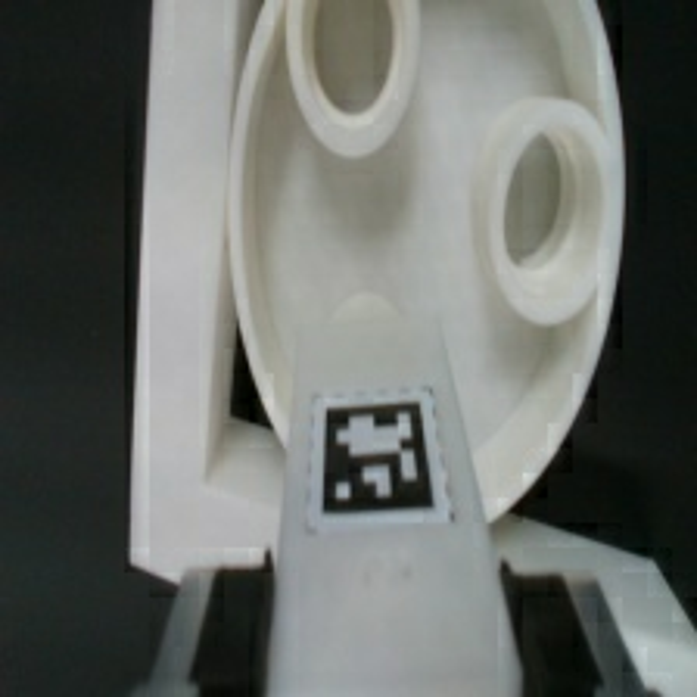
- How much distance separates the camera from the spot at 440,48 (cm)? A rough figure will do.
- Approx. 14 centimetres.
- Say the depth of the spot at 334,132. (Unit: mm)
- Approx. 126 millimetres.
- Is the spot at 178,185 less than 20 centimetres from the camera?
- Yes.
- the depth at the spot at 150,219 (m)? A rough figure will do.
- Approx. 0.13 metres.
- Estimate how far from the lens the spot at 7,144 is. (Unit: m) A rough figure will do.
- Approx. 0.15 metres.
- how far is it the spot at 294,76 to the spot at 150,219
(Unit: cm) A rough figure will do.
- Approx. 4 centimetres.
